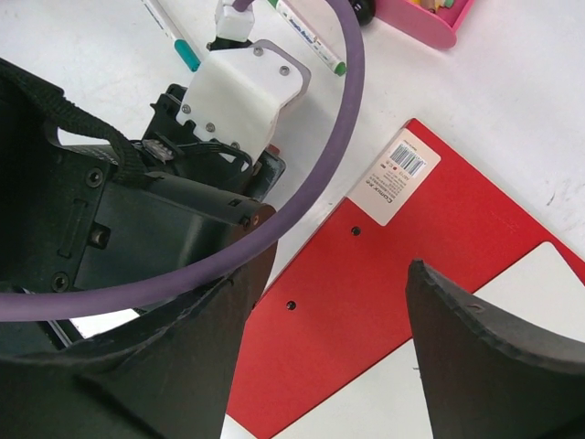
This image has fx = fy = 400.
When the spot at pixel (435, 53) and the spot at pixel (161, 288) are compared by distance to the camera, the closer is the spot at pixel (161, 288).
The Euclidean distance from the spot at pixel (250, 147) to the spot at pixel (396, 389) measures 9.4 inches.
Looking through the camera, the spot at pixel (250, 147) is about 9.6 inches away.
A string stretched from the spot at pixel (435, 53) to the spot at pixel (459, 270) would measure 8.0 inches.
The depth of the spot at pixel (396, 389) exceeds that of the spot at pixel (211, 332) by 8.9 inches.
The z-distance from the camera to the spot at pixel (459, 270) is 13.1 inches.
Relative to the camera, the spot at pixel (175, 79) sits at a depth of 15.6 inches.
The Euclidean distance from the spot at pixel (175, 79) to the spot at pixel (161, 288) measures 13.0 inches.
